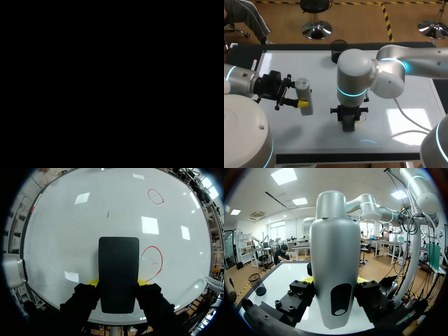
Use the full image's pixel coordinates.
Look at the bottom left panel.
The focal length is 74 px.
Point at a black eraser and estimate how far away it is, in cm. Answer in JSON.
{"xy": [118, 273], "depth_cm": 8.3}
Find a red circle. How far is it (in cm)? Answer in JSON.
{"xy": [152, 259], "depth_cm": 11.8}
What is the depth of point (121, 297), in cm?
8.3
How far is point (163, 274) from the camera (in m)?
0.116
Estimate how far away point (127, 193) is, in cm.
12.3
